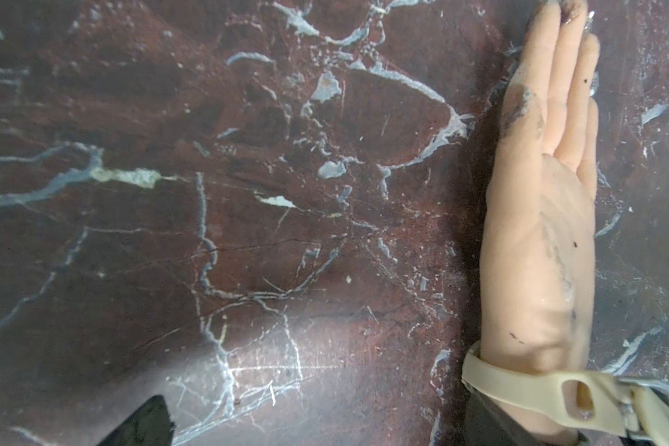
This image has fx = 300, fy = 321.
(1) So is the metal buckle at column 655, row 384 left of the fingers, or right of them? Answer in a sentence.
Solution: The lateral correction needed for the metal buckle at column 655, row 384 is to the right.
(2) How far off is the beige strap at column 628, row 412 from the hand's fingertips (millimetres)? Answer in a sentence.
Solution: The straight-line distance between the gripper tips and the beige strap at column 628, row 412 is 127 mm.
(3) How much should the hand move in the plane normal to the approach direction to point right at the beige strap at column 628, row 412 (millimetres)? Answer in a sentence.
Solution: Aligning the claw with the beige strap at column 628, row 412 in the gripper's frame takes 124 mm to the right and 24 mm down.
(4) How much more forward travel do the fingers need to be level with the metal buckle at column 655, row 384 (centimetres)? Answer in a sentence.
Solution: Counting only the direction the gripper points, the metal buckle at column 655, row 384 is ahead of the jaw tips by 2 cm.
